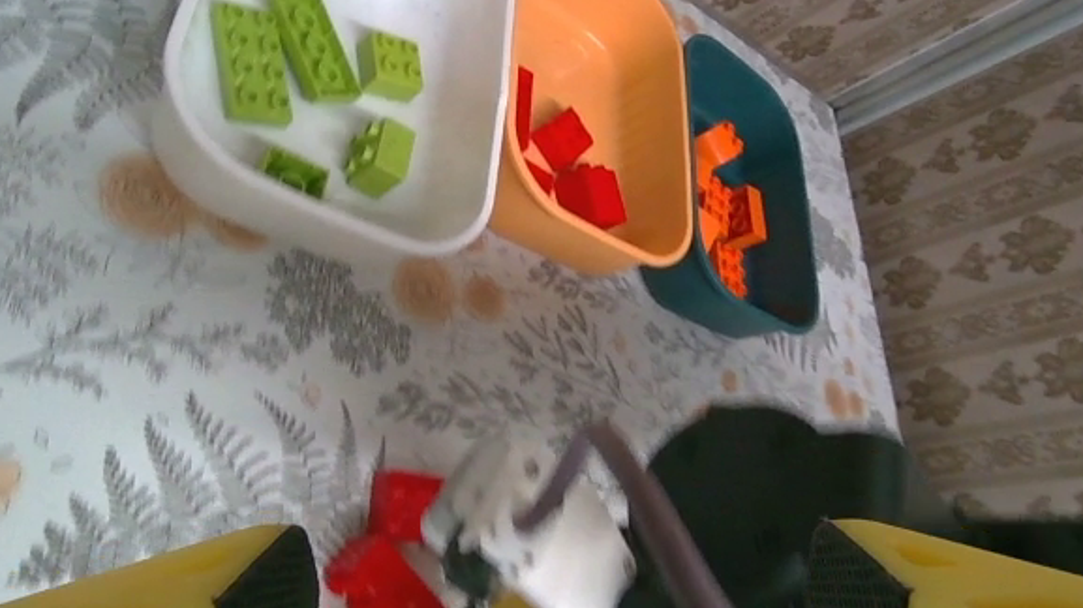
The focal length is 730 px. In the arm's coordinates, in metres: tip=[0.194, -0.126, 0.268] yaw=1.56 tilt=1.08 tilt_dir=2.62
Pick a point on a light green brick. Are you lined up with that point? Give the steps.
Light green brick: pixel (312, 45)
Spot straight below the gripper: (88, 600)
Gap right in the picture ~ 0.043 m
Gap up in the picture ~ 0.278 m
Picture right, in the arm's axes = (cos(yaw), sin(yaw)) = (cos(1.56), sin(1.56)) = (0.011, 1.000)
Picture up, in the arm's axes = (-sin(yaw), cos(yaw)) = (-1.000, 0.011)
Move = gap right * picture right + gap up * picture up = 0.043 * (0.011, 1.000) + 0.278 * (-1.000, 0.011) = (-0.278, 0.046) m
New position = tip + move = (0.194, -0.126) + (-0.278, 0.046) = (-0.084, -0.080) m
Distance to move = sqrt((-0.278)**2 + 0.046**2) = 0.282 m
Lined up (within 0.02 m)? 0.282 >= 0.02, so no
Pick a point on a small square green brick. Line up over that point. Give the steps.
Small square green brick: pixel (387, 59)
Spot straight below the gripper: (88, 600)
Gap right in the picture ~ 0.081 m
Gap up in the picture ~ 0.283 m
Picture right, in the arm's axes = (cos(yaw), sin(yaw)) = (cos(1.56), sin(1.56)) = (0.011, 1.000)
Picture up, in the arm's axes = (-sin(yaw), cos(yaw)) = (-1.000, 0.011)
Move = gap right * picture right + gap up * picture up = 0.081 * (0.011, 1.000) + 0.283 * (-1.000, 0.011) = (-0.282, 0.084) m
New position = tip + move = (0.194, -0.126) + (-0.282, 0.084) = (-0.088, -0.042) m
Distance to move = sqrt((-0.282)**2 + 0.084**2) = 0.294 m
Lined up before moving (within 0.02 m)? 0.294 >= 0.02, so no
